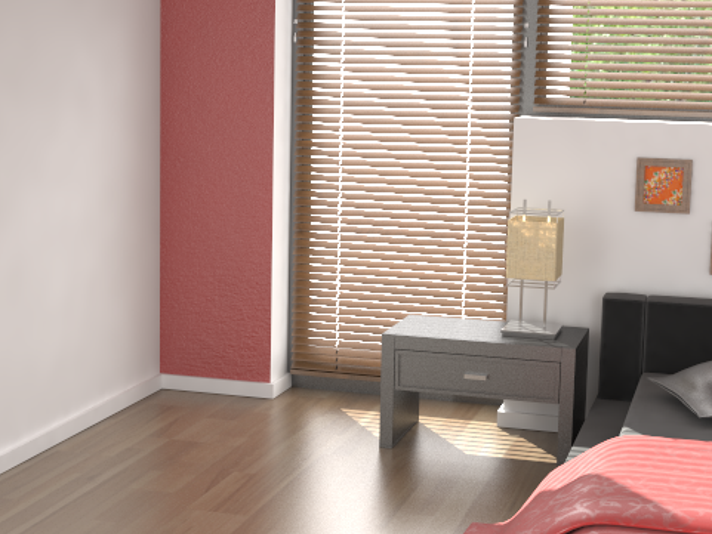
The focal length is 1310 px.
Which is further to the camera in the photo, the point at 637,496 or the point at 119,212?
the point at 119,212

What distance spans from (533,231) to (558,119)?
505 mm

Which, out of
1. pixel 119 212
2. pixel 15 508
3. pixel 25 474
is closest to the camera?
pixel 15 508

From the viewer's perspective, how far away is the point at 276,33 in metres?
5.28

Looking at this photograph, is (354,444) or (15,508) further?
(354,444)

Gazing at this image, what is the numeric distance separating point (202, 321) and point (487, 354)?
143 cm

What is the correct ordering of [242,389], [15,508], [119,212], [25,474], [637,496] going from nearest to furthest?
[637,496]
[15,508]
[25,474]
[119,212]
[242,389]

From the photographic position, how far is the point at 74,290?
192 inches

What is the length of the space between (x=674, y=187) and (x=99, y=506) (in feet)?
7.63

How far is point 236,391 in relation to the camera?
5512mm

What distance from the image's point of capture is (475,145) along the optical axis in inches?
207

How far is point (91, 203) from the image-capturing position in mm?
4939

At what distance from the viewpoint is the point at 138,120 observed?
5272 millimetres

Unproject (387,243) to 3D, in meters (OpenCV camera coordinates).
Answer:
(0.13, -0.10, 5.43)

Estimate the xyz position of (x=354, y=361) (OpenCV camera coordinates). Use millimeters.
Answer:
(-5, 400, 5556)

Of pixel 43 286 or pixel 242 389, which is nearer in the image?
pixel 43 286

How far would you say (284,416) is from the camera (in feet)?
17.1

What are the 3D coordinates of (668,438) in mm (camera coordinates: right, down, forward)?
(900, 494, 3762)

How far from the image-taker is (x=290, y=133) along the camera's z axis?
18.1 ft

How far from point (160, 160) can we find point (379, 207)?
0.93m

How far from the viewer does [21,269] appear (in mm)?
4500

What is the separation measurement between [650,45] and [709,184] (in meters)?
0.66

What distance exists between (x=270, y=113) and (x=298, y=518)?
74.8 inches
